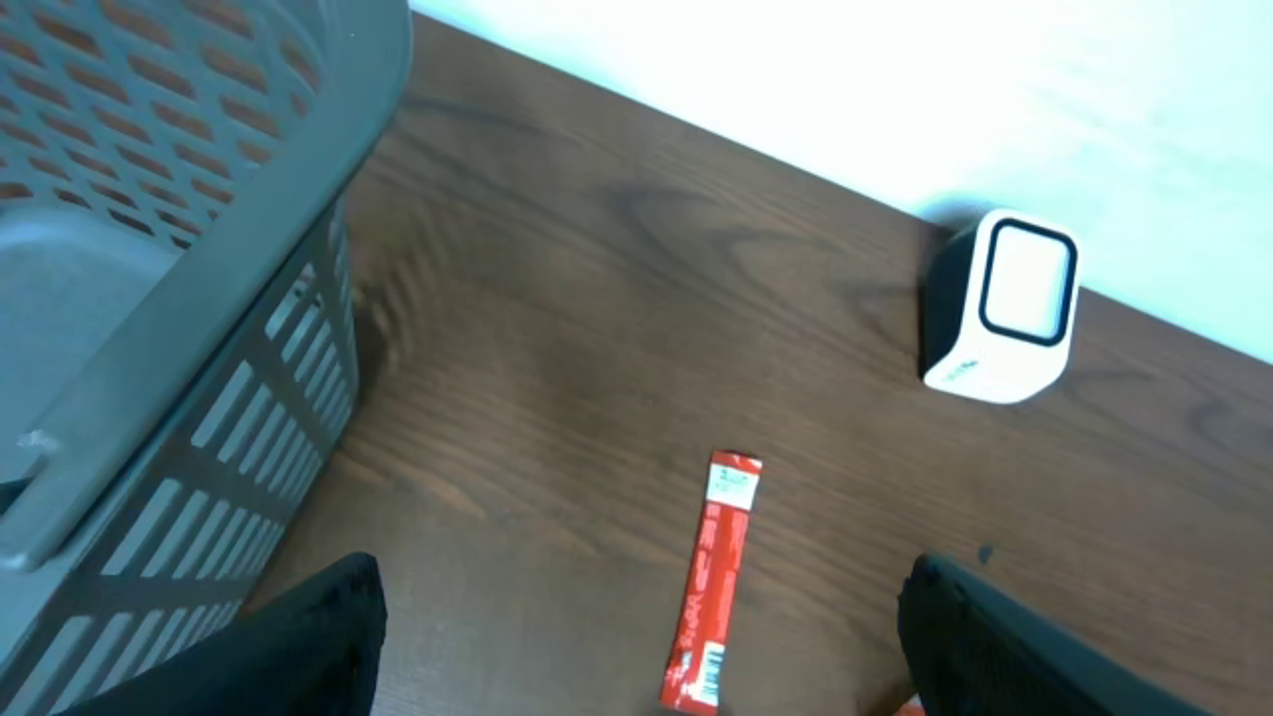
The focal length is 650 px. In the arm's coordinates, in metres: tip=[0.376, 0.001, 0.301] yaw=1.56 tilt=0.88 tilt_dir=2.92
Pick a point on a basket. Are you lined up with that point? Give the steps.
Basket: at (195, 110)
Spot straight below the gripper: (503, 618)
Offset right in the image ≈ -0.145 m
Offset up in the image ≈ 0.177 m
Image right, in the arm's axes = (cos(yaw), sin(yaw)) = (cos(1.56), sin(1.56)) = (0.011, 1.000)
Image up, in the arm's axes = (-sin(yaw), cos(yaw)) = (-1.000, 0.011)
Move = offset right × image right + offset up × image up = -0.145 × (0.011, 1.000) + 0.177 × (-1.000, 0.011) = (-0.179, -0.143) m
Target = tip + move = (0.376, 0.001) + (-0.179, -0.143) = (0.197, -0.142) m
Distance to move = √((-0.179)² + (-0.143)²) = 0.229 m
Lined up (within 0.02 m)? 0.229 ≥ 0.02, so no
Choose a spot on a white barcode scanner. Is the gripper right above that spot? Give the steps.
White barcode scanner: at (1001, 285)
Spot straight below the gripper: (503, 618)
Offset right in the image ≈ 0.320 m
Offset up in the image ≈ 0.221 m
Image right, in the arm's axes = (cos(yaw), sin(yaw)) = (cos(1.56), sin(1.56)) = (0.011, 1.000)
Image up, in the arm's axes = (-sin(yaw), cos(yaw)) = (-1.000, 0.011)
Move = offset right × image right + offset up × image up = 0.320 × (0.011, 1.000) + 0.221 × (-1.000, 0.011) = (-0.217, 0.322) m
Target = tip + move = (0.376, 0.001) + (-0.217, 0.322) = (0.159, 0.323) m
Distance to move = √((-0.217)² + 0.322²) = 0.388 m
Lined up (within 0.02 m)? 0.388 ≥ 0.02, so no
